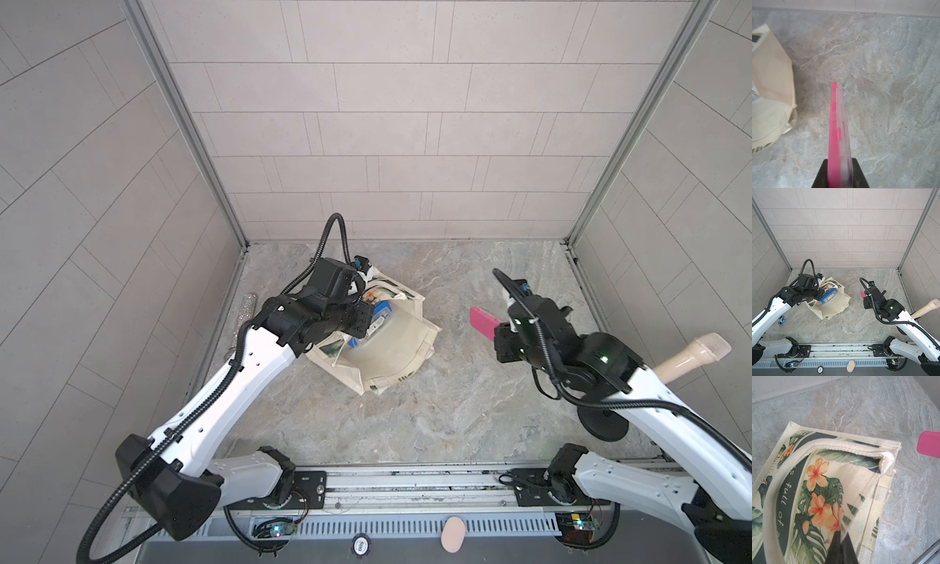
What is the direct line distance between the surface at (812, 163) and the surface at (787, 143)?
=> 0.096 meters
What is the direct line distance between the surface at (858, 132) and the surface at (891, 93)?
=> 0.163 meters
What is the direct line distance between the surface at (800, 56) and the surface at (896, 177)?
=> 0.481 meters
